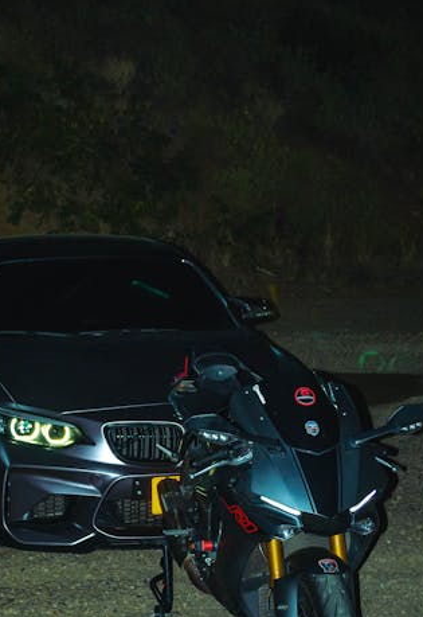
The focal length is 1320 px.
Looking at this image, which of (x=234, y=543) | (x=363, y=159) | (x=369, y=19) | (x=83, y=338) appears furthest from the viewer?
(x=369, y=19)

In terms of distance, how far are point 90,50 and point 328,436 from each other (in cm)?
2256

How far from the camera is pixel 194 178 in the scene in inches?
920

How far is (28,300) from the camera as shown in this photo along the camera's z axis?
26.4 feet

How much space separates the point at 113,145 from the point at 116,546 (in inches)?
685

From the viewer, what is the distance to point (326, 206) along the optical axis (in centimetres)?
2355

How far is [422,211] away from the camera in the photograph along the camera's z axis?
24644mm

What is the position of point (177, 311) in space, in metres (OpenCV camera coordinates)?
(-0.20, 0.02, 8.05)

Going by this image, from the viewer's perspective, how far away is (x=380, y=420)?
1075 cm

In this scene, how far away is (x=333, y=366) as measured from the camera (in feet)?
44.7

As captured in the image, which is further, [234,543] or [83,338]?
[83,338]

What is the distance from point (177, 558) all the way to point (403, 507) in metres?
2.82

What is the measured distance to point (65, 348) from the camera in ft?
24.1

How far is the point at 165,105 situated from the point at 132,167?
3.10 metres

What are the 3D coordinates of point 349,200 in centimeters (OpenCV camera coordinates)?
(248, -192, 2384)

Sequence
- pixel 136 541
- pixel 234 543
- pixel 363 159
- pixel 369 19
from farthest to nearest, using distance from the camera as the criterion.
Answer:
pixel 369 19, pixel 363 159, pixel 136 541, pixel 234 543

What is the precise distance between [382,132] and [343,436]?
909 inches

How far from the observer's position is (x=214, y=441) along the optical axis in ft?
16.2

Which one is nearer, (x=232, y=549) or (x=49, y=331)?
(x=232, y=549)

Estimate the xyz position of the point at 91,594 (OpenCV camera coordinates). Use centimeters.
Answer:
(-59, 141, 646)

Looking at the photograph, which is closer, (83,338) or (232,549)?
(232,549)

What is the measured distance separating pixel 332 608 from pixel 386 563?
258 cm

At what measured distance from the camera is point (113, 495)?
6.39 metres
